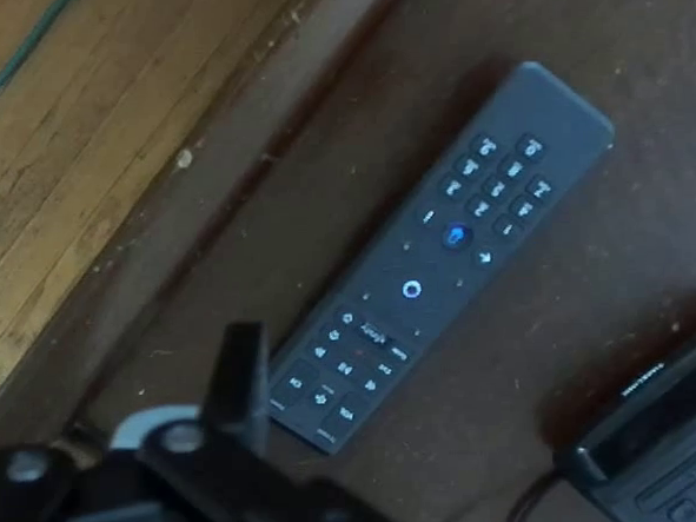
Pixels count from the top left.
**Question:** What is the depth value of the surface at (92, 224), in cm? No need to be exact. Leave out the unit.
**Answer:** 103

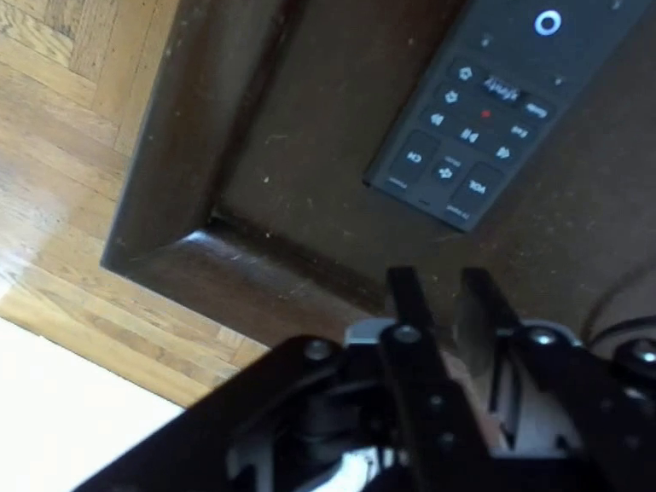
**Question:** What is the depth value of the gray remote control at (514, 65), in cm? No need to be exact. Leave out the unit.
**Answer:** 19

